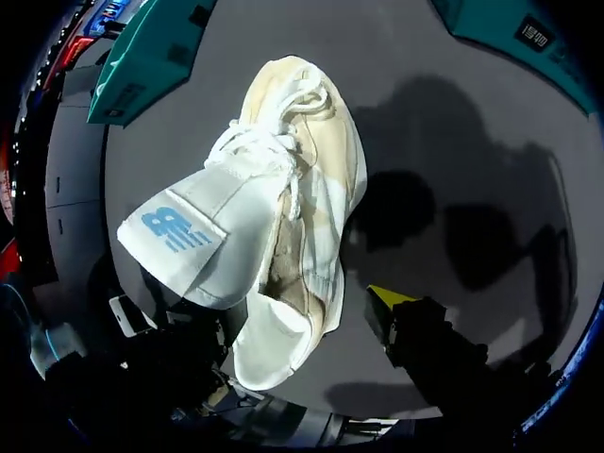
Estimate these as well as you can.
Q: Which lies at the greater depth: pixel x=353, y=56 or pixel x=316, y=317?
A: pixel x=353, y=56
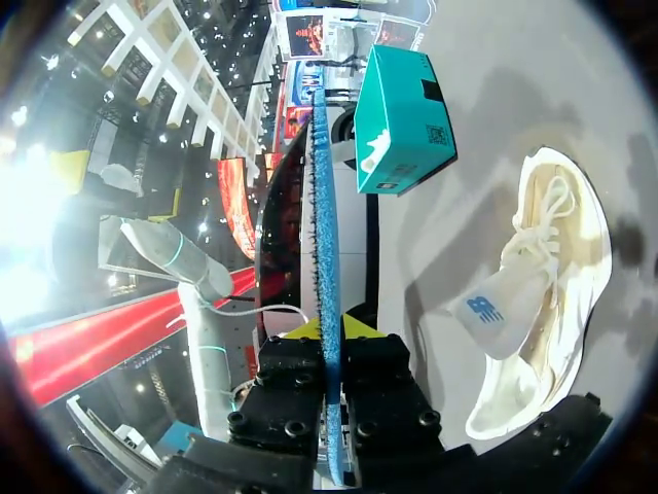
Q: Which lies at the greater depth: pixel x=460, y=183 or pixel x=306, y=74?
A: pixel x=306, y=74
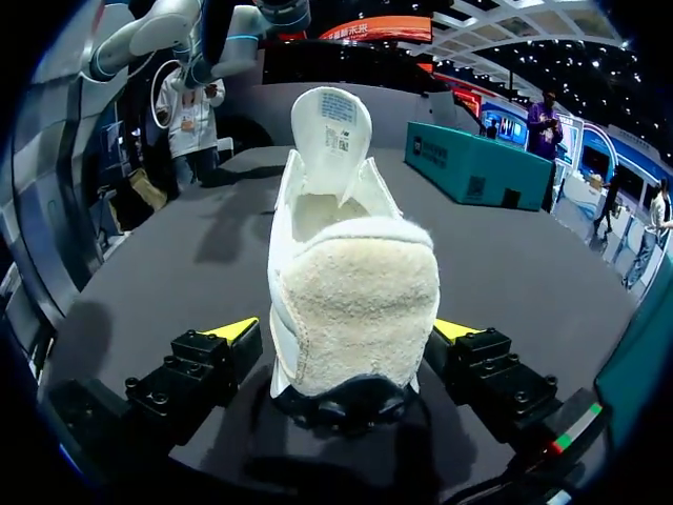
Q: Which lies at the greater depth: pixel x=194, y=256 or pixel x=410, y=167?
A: pixel x=410, y=167
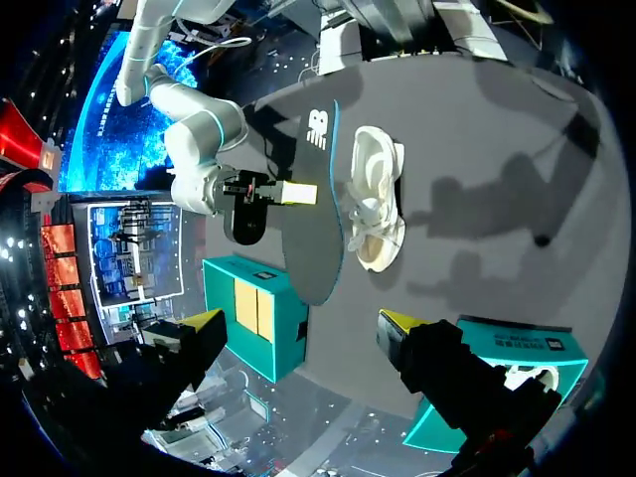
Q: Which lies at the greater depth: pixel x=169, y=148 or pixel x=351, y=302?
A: pixel x=351, y=302
